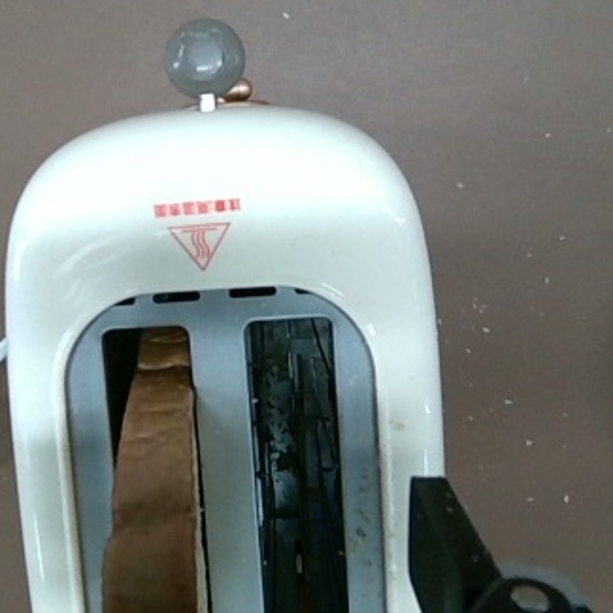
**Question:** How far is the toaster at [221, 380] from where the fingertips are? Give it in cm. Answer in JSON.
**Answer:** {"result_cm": 5.1}

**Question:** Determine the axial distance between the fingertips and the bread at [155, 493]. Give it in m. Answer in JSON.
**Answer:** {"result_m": 0.005}

